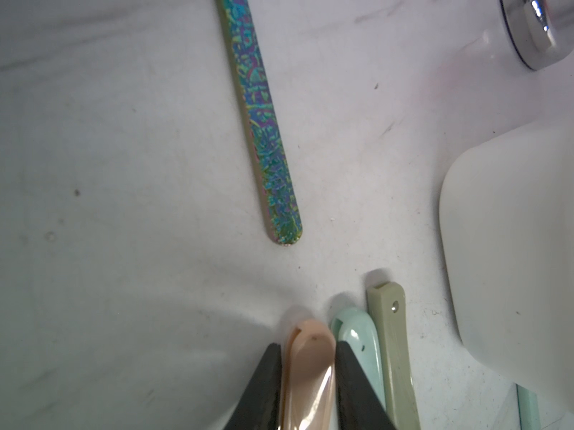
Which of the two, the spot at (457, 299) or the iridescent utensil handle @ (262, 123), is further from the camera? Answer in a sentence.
Between the spot at (457, 299) and the iridescent utensil handle @ (262, 123), the one lying at greater depth is the spot at (457, 299).

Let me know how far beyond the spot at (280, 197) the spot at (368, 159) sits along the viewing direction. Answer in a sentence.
The depth of the spot at (368, 159) minus the depth of the spot at (280, 197) comes out to 29 millimeters.

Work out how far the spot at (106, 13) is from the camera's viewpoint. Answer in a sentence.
From where the picture was taken, the spot at (106, 13) is about 72 millimeters away.

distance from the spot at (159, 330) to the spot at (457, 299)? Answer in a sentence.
From the spot at (159, 330) to the spot at (457, 299) it is 165 millimeters.

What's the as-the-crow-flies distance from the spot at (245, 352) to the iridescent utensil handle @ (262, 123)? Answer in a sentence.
Between the spot at (245, 352) and the iridescent utensil handle @ (262, 123), the distance is 81 millimeters.

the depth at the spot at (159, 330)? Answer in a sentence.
The camera's distance to the spot at (159, 330) comes out to 79 millimeters.

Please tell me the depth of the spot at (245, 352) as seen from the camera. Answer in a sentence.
The camera sees the spot at (245, 352) at a depth of 92 millimeters.

